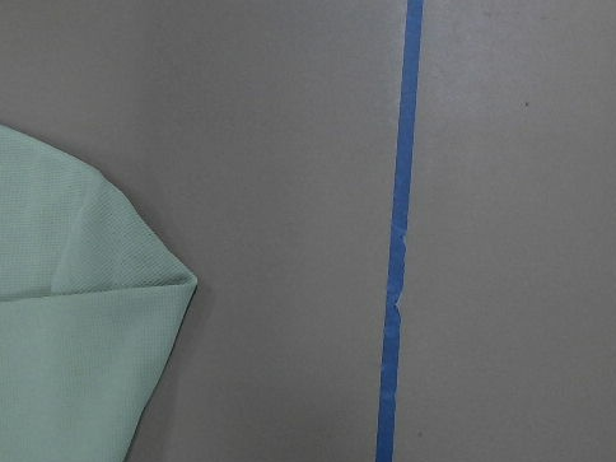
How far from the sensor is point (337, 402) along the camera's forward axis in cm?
35.8

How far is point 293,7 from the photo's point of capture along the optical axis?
15.10 inches

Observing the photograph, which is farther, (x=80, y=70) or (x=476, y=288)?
(x=80, y=70)

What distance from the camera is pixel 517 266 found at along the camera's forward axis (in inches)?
14.06

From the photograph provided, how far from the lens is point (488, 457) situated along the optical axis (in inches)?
13.70

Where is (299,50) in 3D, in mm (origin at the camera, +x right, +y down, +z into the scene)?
(-5, -117, 381)

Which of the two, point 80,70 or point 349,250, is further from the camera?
point 80,70

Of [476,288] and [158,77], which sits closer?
[476,288]

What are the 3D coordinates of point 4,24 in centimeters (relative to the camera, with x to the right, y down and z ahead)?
(-19.8, -13.5, 39.7)

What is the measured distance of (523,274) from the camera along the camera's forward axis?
1.169 ft

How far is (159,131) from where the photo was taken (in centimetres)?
38.3

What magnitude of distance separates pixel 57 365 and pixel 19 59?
0.651ft

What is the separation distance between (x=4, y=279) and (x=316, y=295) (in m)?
0.195

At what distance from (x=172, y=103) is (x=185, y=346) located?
0.154 meters

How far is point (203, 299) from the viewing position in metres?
0.371

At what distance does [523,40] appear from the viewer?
14.56 inches

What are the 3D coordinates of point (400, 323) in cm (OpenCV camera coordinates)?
(5.7, 5.7, 36.0)

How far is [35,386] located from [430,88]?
0.306 metres

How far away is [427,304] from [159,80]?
22.2cm

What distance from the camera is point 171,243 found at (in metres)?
0.377

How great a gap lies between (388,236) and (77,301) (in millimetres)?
196
